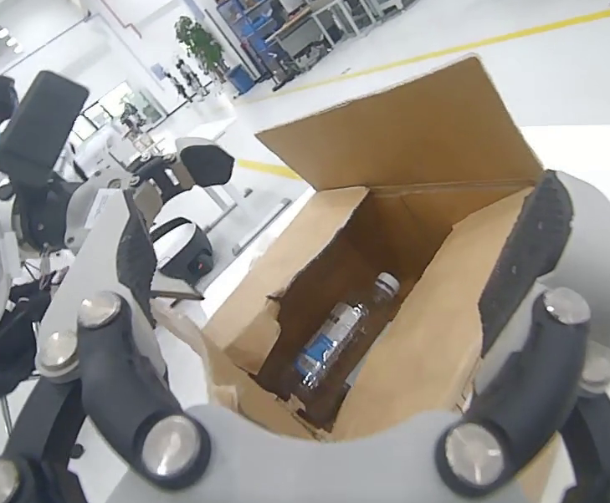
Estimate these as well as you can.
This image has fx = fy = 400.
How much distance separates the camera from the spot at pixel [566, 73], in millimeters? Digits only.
1608
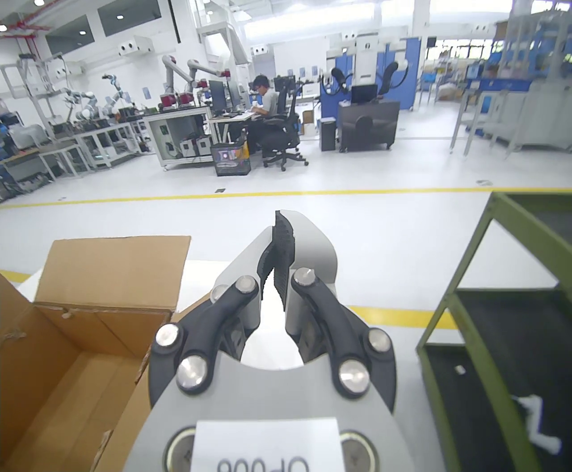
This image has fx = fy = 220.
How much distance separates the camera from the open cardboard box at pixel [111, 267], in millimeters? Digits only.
354
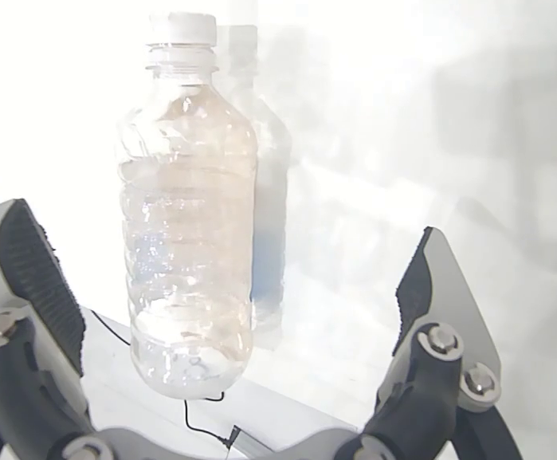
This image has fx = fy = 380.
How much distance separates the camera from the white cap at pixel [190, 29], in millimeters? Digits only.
140
